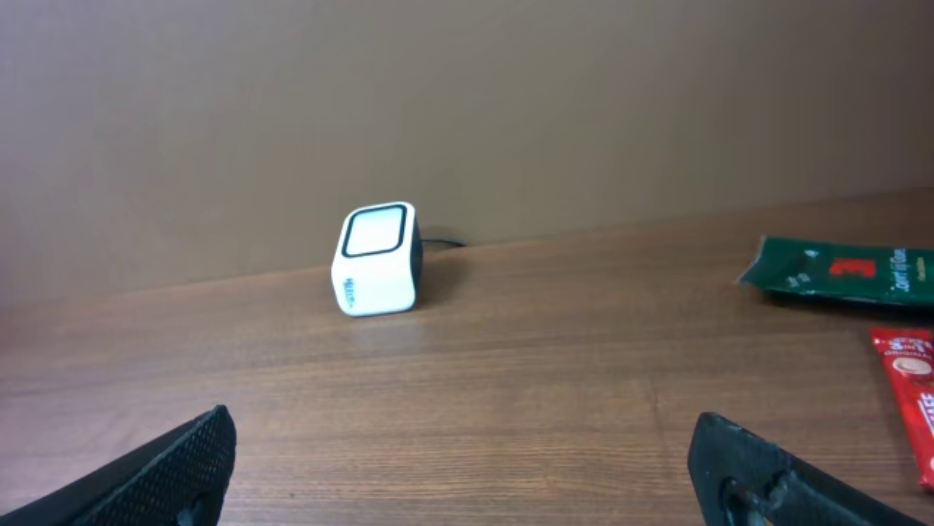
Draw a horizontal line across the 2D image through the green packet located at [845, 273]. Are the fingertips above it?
No.
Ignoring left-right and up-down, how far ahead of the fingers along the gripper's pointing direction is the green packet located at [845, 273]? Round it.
Around 29 centimeters to go.
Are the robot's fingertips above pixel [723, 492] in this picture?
Yes.
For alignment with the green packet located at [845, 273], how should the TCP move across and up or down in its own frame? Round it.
Move 32 centimeters right and 10 centimeters down.
